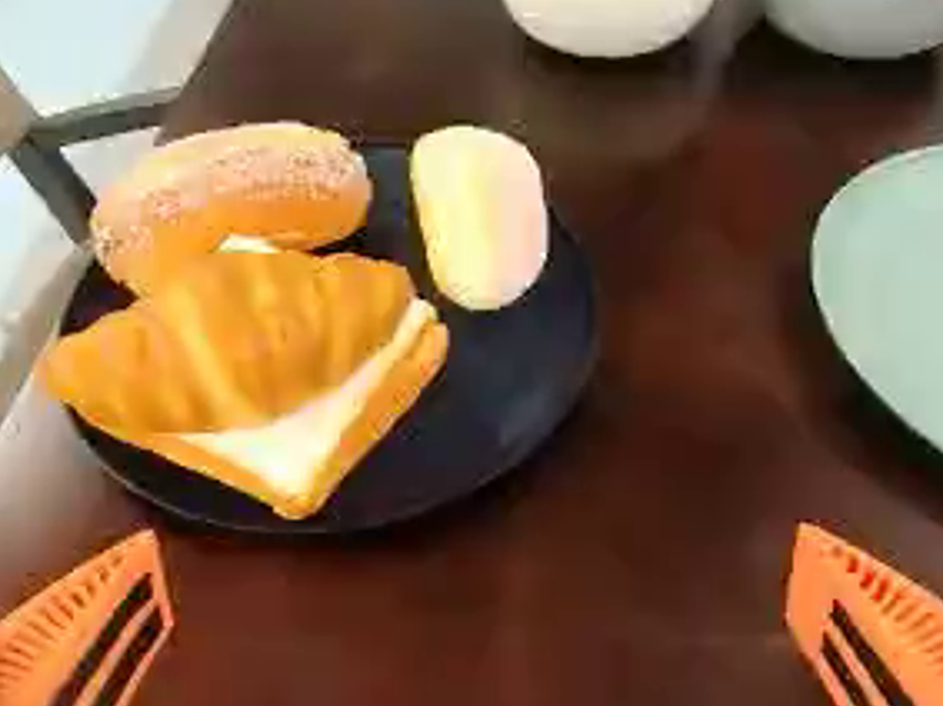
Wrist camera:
If the golden croissant is handed over to where the pale roll at x=484, y=218 sits, which way does it travel in the image, left or right?
=> Right
If the image were displayed upside down on a monitor, which of the pale roll at x=484, y=218 or the golden croissant would a viewer see further down the screen?
=> The pale roll
Is it false that the sugared roll at x=231, y=191 sits right of the photo's centre?
=> Yes
If the image were mirrored left to right before planning, on which side, left or right, would the golden croissant appear?
=> Right
A point further along the ray from the sugared roll at x=231, y=191 past the pale roll at x=484, y=218 lies on which side of the pale roll at x=484, y=218, right or left?
=> Right
